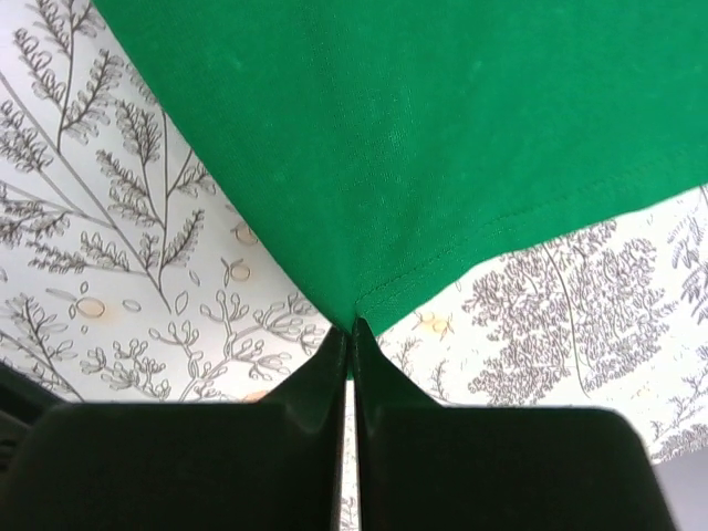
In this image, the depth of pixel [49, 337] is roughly 6.3 inches.
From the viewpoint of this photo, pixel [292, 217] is 5.2 inches away.
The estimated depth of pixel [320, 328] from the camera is 7.1 inches.
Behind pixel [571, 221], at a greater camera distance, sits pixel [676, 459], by 6.8 inches.
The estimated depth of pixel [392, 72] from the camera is 4.4 inches.
